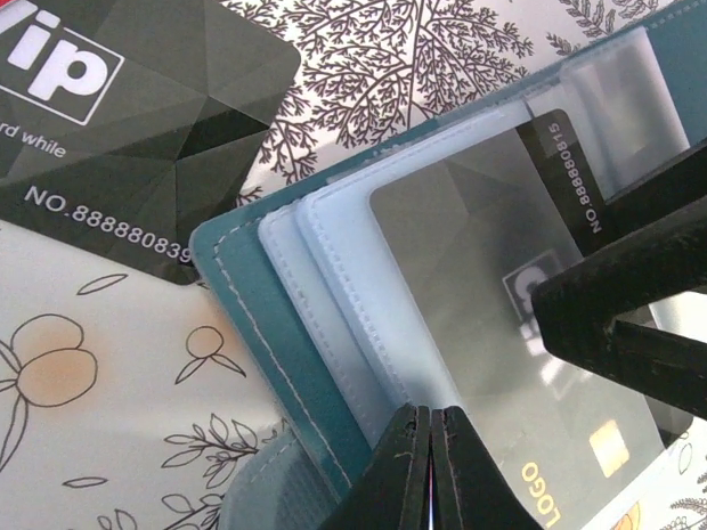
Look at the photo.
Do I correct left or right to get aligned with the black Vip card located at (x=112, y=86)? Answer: Pretty sure it's left.
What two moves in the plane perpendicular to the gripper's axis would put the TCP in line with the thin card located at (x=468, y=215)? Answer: To line the gripper up with the thin card located at (x=468, y=215) in its own frame, it should move 0.007 m right and 0.036 m up.
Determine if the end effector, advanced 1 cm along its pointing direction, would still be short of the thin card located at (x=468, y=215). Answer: Yes
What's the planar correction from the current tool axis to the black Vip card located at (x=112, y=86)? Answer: The gripper should go 0.058 m left and 0.062 m up.
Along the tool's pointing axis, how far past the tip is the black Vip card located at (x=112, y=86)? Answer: Roughly 0.020 m ahead of the tips.
